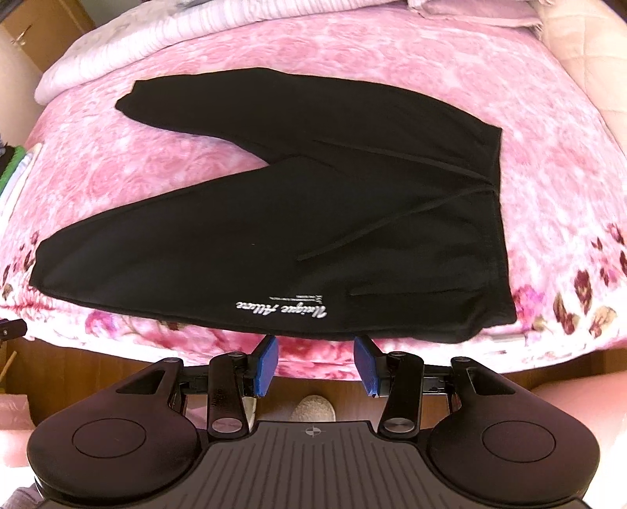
Find the distance between the spot at (205,50) and the camera. I need it in centimeters. A rough figure will do. Answer: About 59 centimetres
Is it the case that the spot at (451,232) is closer to the camera than the spot at (147,168)? Return a boolean. Answer: True
How far is the spot at (101,302) from where the picture was taken? I need it in centimeters. A rough figure will do. Answer: About 39 centimetres
what is distance of the spot at (85,305) to the camera
I need it in centimeters. A rough figure will do. Answer: About 40 centimetres
Work out how far the spot at (323,170) is from the camera's viewpoint. I need it in centimeters. A rough figure will do. Answer: About 39 centimetres
Tell me the distance from the camera to the spot at (510,135). I need it in centimeters. A rough figure will do. Answer: About 38 centimetres
In three-dimensional space, how far apart are the spot at (451,232) and the spot at (205,50)? I need it in centimeters. A rough figure will do. Answer: About 77 centimetres
Straight-line distance, the spot at (85,305) to the spot at (510,135)? I need it in centimeters. A rough figure will do. Answer: About 80 centimetres
